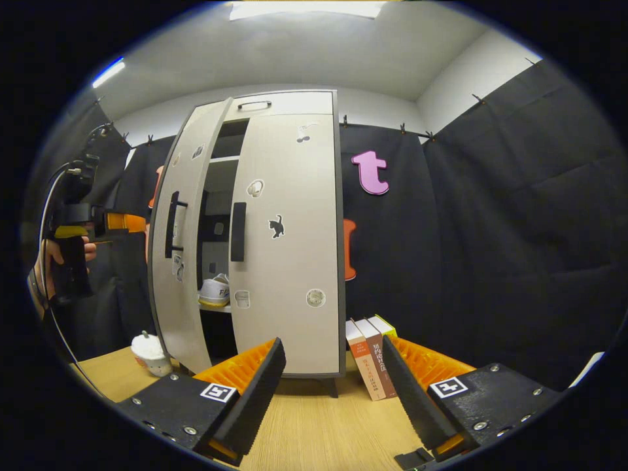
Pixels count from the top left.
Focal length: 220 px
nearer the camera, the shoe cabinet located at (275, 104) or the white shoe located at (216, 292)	The white shoe
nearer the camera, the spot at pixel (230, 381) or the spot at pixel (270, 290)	The spot at pixel (230, 381)
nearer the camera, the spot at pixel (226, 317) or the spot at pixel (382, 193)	The spot at pixel (226, 317)
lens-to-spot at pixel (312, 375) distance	42 cm
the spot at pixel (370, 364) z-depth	45 cm
